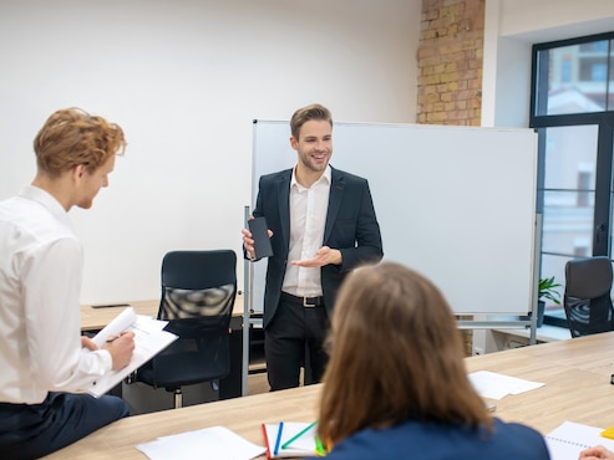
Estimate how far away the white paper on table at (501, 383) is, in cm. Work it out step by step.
Edges: (470, 373), (538, 388)
Actual span parallel to the image plane: about 25.9 cm
Span in pixels = sqrt((538 - 470)^2 + (388 - 373)^2) = 70 px
Focal length: about 700 px
Distance from the camera = focal length * actual span / span in pixels = 700 * 25.9 / 70 = 259.0 cm
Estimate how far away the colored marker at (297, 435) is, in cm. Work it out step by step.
Edges: (281, 448), (316, 422)
Actual span parallel to the image plane: about 12.3 cm
Span in pixels = sqrt((316 - 281)^2 + (448 - 422)^2) = 44 px
Distance from the camera = focal length * actual span / span in pixels = 700 * 12.3 / 44 = 195.7 cm
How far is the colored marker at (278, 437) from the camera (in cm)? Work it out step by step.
Edges: (281, 422), (275, 455)
Actual span parallel to the image plane: about 9.5 cm
Span in pixels = sqrt((281 - 275)^2 + (455 - 422)^2) = 34 px
Distance from the camera = focal length * actual span / span in pixels = 700 * 9.5 / 34 = 195.6 cm
